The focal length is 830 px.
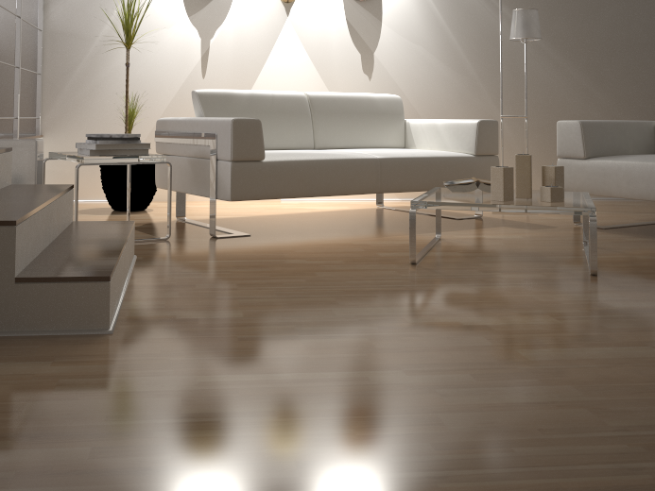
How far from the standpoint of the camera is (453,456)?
155cm

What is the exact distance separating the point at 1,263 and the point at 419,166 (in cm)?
272

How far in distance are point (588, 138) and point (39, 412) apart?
351 cm

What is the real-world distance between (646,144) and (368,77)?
1.94 metres

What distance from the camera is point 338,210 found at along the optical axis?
5323 millimetres

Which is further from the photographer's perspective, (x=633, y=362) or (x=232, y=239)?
(x=232, y=239)

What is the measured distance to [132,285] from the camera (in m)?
2.90

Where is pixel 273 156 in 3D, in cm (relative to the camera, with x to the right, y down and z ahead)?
(-27, -44, 410)

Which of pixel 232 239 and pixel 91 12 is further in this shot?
pixel 91 12

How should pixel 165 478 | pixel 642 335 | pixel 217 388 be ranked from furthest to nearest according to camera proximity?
pixel 642 335, pixel 217 388, pixel 165 478

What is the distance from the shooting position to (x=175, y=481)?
4.64 feet

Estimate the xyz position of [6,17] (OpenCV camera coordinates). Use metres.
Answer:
(-2.18, -1.52, 5.33)

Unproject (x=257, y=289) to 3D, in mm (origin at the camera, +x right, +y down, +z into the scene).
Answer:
(-238, 144, 2883)

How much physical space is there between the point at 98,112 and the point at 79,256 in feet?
10.5

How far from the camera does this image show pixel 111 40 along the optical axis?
18.0ft

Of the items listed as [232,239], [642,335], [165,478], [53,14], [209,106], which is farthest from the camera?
[53,14]

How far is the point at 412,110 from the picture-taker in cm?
591

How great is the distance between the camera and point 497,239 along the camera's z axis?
13.6 feet

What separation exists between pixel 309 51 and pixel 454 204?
8.92 feet

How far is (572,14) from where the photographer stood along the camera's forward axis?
6.02 m

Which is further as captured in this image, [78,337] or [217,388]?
[78,337]

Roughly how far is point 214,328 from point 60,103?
365cm

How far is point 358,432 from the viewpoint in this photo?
164cm
